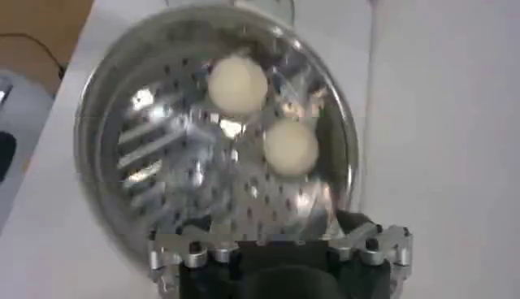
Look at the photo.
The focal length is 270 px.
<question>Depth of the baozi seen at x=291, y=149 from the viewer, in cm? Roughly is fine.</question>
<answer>Depth: 32 cm.</answer>
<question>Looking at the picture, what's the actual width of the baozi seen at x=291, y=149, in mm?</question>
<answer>roughly 68 mm</answer>
